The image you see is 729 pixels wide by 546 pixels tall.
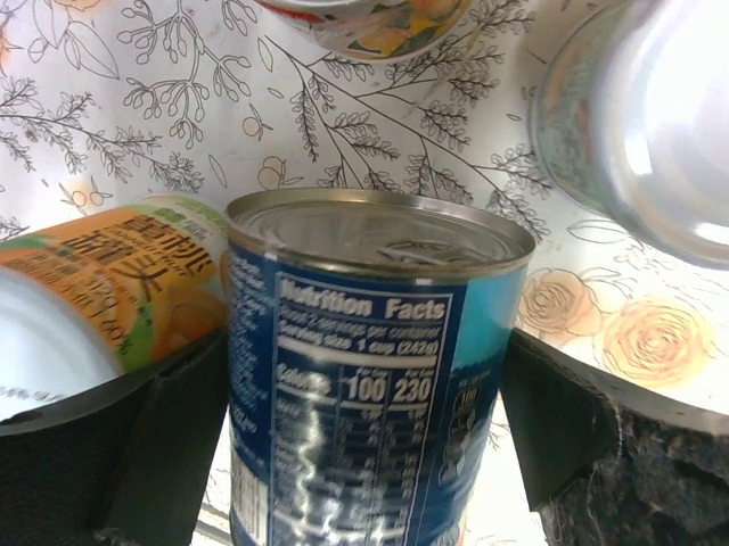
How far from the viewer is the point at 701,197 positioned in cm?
8.6

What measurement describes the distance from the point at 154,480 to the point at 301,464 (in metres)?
0.03

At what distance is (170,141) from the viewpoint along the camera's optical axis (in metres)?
0.18

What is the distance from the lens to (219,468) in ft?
0.76

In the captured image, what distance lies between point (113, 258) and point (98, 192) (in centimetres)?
8.9

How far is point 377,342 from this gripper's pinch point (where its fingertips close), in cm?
5.4

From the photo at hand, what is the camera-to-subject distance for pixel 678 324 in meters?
0.16

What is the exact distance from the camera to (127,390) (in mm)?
88

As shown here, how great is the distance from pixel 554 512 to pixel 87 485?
3.79 inches

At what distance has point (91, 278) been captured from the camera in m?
0.11

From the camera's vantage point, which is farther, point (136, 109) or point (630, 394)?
point (136, 109)

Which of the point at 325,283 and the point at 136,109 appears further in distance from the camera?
the point at 136,109

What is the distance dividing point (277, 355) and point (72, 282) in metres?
0.05

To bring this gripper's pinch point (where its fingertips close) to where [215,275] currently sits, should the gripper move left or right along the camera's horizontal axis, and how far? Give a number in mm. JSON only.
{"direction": "left", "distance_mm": 49}

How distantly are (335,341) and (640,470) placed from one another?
59 mm

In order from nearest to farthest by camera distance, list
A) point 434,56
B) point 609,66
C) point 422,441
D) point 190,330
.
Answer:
1. point 609,66
2. point 422,441
3. point 190,330
4. point 434,56

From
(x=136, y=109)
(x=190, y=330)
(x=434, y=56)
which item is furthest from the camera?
(x=136, y=109)

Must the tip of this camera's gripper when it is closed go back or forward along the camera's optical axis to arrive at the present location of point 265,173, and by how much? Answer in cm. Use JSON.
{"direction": "forward", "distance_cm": 2.4}

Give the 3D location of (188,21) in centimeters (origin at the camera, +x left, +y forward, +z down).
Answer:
(6.5, 16.0, -9.4)

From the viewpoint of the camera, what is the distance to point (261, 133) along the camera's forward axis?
169 mm

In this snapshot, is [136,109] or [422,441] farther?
[136,109]

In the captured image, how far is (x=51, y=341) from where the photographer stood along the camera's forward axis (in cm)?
10.6

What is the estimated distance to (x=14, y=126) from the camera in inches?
7.36

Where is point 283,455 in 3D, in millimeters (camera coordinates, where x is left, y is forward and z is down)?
(20, 104, 42)

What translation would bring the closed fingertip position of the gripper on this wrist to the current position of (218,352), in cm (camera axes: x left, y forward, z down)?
(4.2, -2.3, 0.2)

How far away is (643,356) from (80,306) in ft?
0.61

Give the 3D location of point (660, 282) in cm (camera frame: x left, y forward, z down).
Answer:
(-10.5, 16.0, 0.2)
